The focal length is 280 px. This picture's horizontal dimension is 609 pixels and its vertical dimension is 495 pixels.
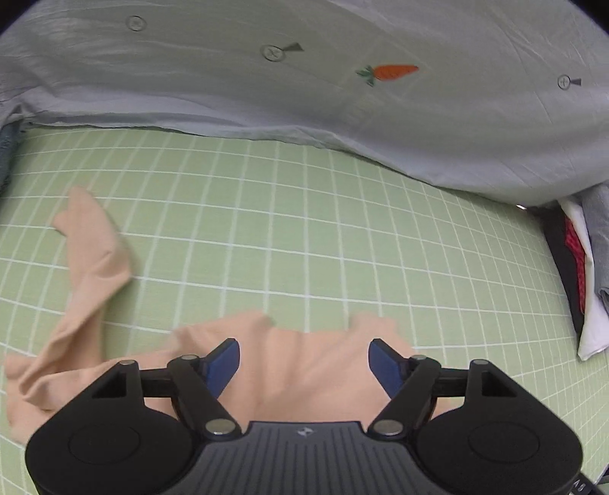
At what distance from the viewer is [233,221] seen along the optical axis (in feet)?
0.92

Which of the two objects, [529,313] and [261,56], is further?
[529,313]

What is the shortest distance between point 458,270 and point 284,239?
0.23 meters

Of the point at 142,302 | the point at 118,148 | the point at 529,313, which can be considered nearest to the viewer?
the point at 142,302

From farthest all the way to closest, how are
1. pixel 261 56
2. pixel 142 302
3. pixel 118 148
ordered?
pixel 118 148 > pixel 261 56 > pixel 142 302

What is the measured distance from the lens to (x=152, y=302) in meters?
0.22

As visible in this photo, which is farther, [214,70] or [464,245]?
[464,245]

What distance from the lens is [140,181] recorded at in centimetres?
27.4

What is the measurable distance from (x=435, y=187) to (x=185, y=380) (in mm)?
452

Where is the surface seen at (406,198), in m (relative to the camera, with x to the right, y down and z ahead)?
(0.145, -0.114, 0.372)

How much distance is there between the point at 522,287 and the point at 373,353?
0.40 metres

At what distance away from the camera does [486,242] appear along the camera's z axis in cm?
38.4

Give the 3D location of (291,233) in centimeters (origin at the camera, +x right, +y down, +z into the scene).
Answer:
(-1.3, -4.7, 29.0)

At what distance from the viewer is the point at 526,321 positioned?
0.33 metres

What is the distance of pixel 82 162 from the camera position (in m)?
0.27

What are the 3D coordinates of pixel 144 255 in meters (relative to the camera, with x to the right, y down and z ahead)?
(-0.150, -0.023, 0.238)

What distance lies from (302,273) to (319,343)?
2.71 inches

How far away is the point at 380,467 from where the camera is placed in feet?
0.15

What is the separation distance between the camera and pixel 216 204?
0.28m

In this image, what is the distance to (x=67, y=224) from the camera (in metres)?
0.23

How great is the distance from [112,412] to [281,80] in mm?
367

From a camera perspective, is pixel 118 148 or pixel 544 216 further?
pixel 544 216

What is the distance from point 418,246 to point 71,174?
1.490ft
